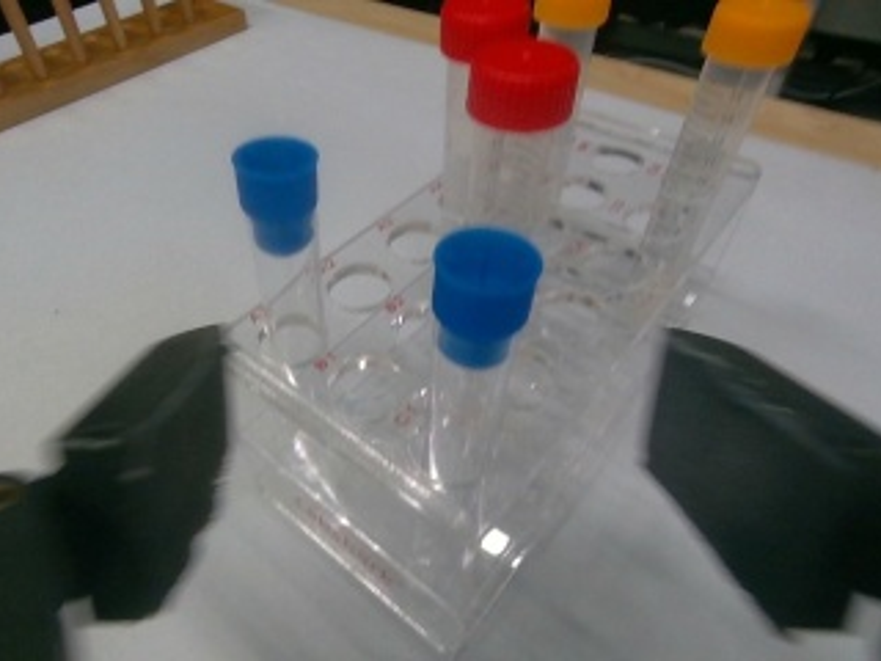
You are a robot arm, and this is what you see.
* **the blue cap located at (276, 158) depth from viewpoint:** 113 mm.
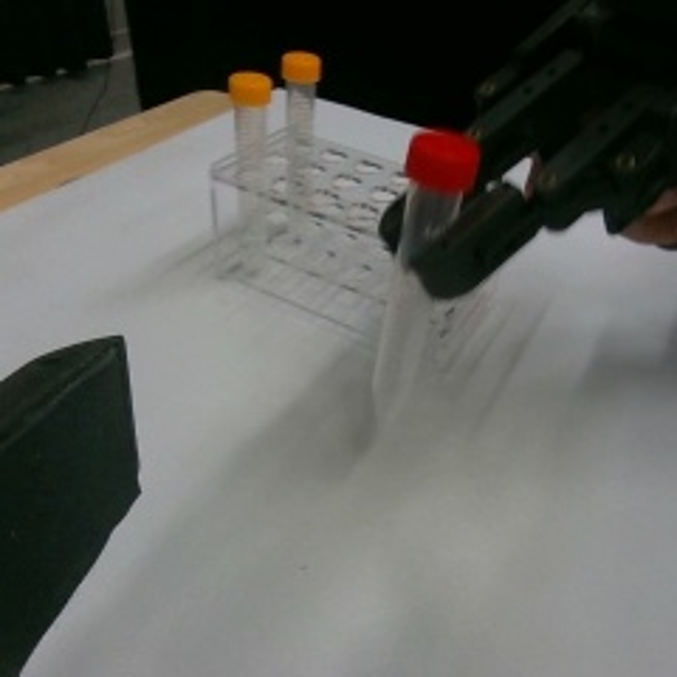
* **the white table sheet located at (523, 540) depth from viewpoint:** 256 mm.
